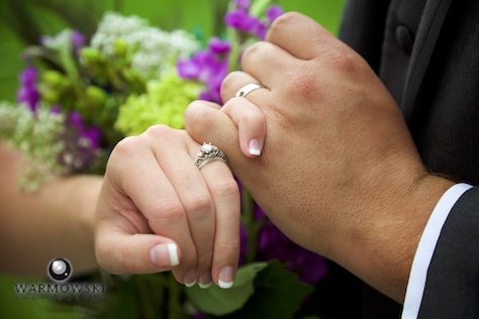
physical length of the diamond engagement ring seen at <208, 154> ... 19 millimeters
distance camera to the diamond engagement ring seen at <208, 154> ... 550 millimeters
